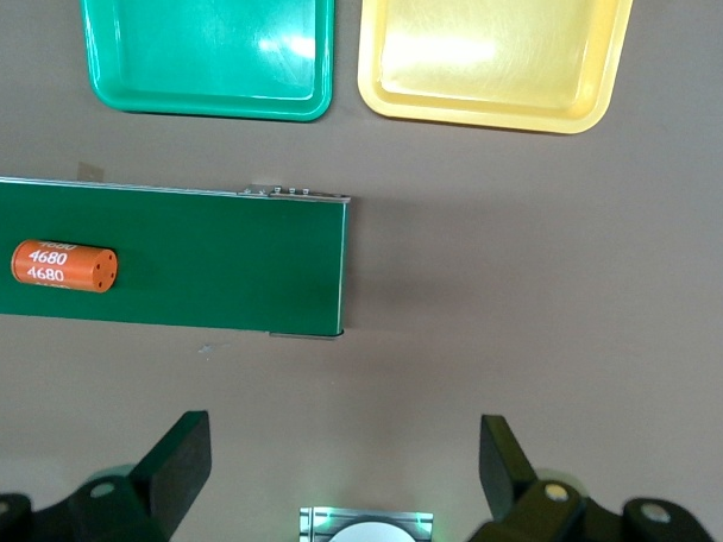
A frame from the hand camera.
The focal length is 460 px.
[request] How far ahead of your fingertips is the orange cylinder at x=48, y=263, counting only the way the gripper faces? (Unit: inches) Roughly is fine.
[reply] 12in.
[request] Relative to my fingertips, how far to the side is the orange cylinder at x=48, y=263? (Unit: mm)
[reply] 324mm left.
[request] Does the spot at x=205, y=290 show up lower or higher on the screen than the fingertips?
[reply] Higher.
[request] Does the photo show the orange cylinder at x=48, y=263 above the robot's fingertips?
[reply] Yes.
